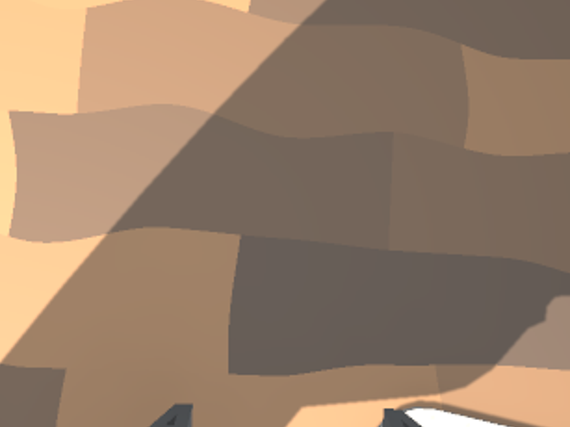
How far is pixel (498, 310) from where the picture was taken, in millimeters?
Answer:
206 mm.
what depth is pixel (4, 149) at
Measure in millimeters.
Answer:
185 mm.
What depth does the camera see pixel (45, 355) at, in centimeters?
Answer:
18.3 cm.
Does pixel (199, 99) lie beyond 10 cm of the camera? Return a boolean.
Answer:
True
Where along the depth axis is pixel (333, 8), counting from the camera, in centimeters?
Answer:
20.4 cm.
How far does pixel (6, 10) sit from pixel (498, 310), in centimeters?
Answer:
17.0 cm.
